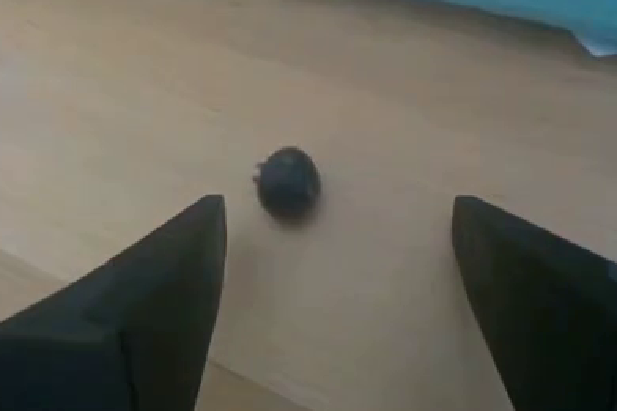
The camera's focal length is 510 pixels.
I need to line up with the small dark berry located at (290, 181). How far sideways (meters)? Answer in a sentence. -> The arm's lateral step to align the jaws with the small dark berry located at (290, 181) is 0.013 meters left.
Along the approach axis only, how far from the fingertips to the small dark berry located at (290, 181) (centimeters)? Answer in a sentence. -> Along the gripper's pointing direction, the small dark berry located at (290, 181) lies ahead of the fingertips by 0.9 centimeters.
